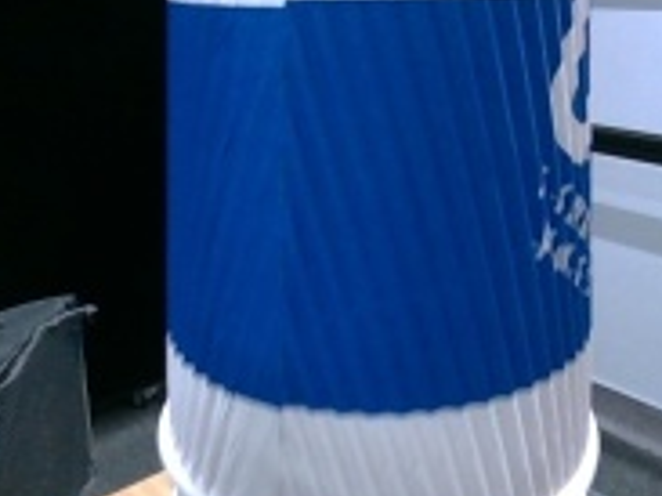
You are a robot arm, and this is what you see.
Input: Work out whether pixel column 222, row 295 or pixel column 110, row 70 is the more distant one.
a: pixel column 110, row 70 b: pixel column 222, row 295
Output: a
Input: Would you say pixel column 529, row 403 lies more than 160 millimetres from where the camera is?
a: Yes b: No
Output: b
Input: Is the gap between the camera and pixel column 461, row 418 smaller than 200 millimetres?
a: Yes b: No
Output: a
